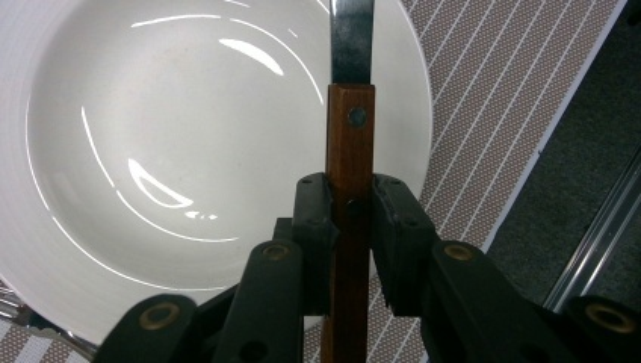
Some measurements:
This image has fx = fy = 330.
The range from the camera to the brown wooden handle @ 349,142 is 3.2 inches.
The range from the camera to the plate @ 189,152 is 6.7 inches.
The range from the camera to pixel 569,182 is 35.2 inches.
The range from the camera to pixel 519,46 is 7.3 inches.
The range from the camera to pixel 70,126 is 6.3 inches.
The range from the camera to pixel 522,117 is 7.3 inches.
